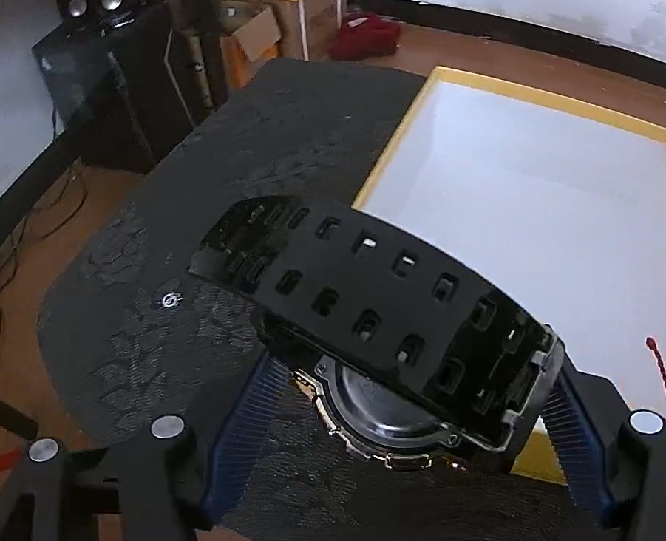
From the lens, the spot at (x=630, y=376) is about 30.6 cm away.
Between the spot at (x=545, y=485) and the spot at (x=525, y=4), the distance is 160.8 cm.
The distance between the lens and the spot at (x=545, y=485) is 26.9 cm.
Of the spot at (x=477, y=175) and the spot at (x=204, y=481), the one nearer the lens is the spot at (x=204, y=481).
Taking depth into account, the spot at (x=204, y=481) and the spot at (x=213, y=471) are 0.3 cm apart.
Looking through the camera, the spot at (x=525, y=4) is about 131.1 cm away.
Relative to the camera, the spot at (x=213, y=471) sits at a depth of 7.4 cm.
